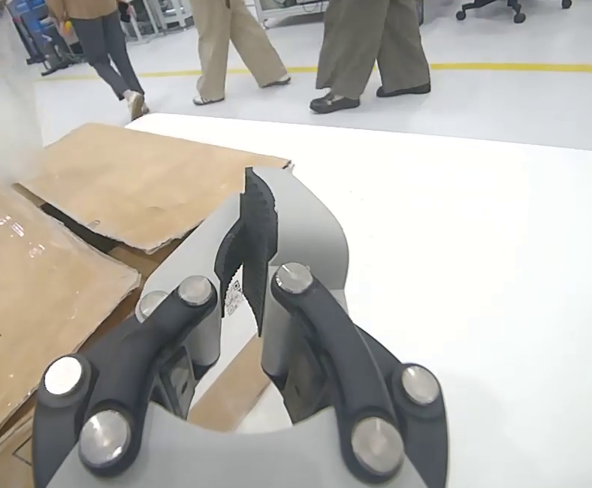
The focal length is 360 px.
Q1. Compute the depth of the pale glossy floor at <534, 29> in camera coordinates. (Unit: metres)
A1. 2.14

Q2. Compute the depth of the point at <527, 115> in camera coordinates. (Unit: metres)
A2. 1.55

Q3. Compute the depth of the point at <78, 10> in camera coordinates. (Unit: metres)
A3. 1.80

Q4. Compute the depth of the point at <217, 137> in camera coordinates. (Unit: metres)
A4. 0.65

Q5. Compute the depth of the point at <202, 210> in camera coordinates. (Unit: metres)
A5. 0.21

